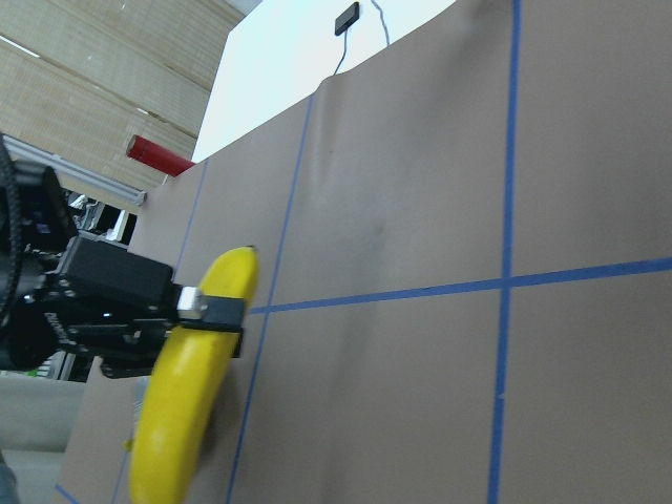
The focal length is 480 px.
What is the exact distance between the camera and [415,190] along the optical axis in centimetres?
56.1

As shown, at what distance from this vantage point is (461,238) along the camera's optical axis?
19.41 inches

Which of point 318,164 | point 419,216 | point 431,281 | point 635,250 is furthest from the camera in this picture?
point 318,164

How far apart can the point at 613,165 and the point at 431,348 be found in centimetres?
22.9

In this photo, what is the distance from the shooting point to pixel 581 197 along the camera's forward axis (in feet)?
1.368

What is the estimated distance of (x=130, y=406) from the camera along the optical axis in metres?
0.911

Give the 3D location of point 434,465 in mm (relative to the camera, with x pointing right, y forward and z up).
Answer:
(87, 432, -192)

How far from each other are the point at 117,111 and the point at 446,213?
1.613m

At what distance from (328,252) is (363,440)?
242mm

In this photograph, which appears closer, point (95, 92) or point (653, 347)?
point (653, 347)

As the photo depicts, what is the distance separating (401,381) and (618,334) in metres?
0.204

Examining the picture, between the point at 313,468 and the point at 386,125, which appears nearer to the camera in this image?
the point at 313,468

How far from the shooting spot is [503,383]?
41.2 cm

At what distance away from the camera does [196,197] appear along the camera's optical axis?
100.5 centimetres

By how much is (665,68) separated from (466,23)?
0.834ft

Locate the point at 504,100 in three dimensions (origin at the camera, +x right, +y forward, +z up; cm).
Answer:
(17.8, 51.1, 15.8)

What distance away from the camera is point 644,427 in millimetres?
331

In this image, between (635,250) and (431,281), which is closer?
(635,250)

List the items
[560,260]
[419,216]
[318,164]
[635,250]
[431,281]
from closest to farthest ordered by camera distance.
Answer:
[635,250] → [560,260] → [431,281] → [419,216] → [318,164]

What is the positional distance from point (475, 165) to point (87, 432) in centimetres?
96.0

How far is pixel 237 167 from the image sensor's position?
91.4cm

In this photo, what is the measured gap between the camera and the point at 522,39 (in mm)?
520

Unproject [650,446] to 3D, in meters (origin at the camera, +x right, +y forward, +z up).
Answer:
(0.212, 0.325, -0.133)
